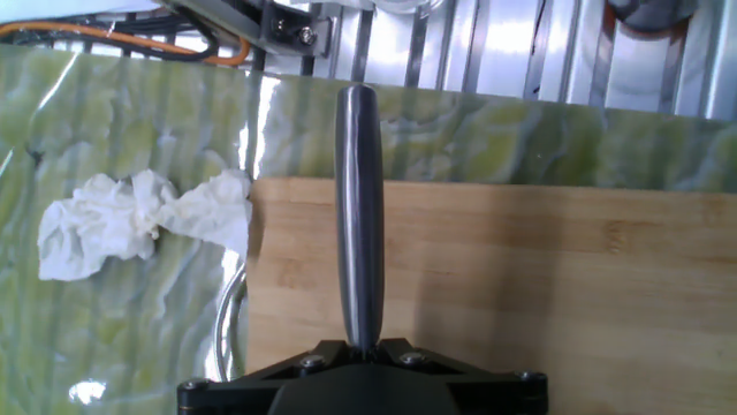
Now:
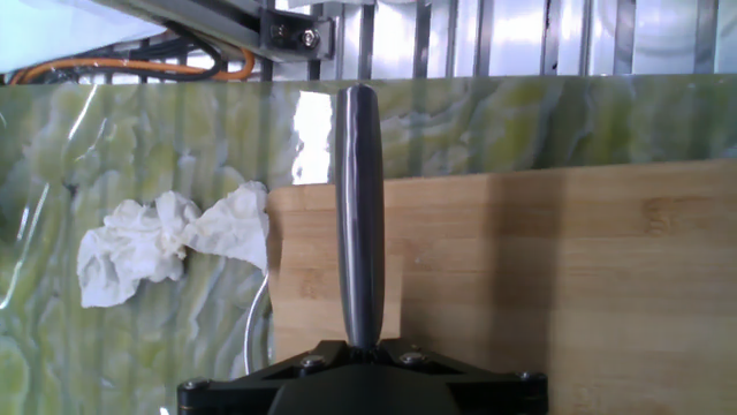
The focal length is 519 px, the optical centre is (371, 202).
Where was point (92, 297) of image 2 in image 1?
[52, 270]
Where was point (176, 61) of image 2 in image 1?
[164, 39]
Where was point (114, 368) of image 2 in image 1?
[70, 343]
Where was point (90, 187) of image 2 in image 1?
[58, 157]
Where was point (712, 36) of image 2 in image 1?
[675, 80]
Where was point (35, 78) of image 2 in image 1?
[4, 37]
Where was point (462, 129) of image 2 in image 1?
[447, 140]
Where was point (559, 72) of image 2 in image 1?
[540, 96]
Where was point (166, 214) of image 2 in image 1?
[142, 193]
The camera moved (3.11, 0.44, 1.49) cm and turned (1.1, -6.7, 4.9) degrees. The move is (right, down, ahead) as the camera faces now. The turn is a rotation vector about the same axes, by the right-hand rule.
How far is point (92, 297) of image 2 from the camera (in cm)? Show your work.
Same point in image 1: (52, 270)
Lens distortion: small
Without the rotation = (52, 270) rotated by (-1.1, 6.7, -4.9) degrees = (136, 299)
Shift in x = 136 - 92 = 44 px
Pixels from centre = 136 - 371 = -235 px
Depth = (focal length * move right - pixels from centre * move ahead) / shift = (519 * 3.11 - (-235) * 1.49) / 44 = (1614.09 - (-350.15)) / 44 = 1964.24 / 44 = 44.6 cm
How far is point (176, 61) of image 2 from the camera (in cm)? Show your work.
Same point in image 1: (164, 39)
Lens distortion: small
Without the rotation = (164, 39) rotated by (-1.1, 6.7, -4.9) degrees = (220, 71)
Shift in x = 220 - 176 = 44 px
Pixels from centre = 220 - 371 = -151 px
Depth = (focal length * move right - pixels from centre * move ahead) / shift = (519 * 3.11 - (-151) * 1.49) / 44 = (1614.09 - (-224.99)) / 44 = 1839.08 / 44 = 41.8 cm
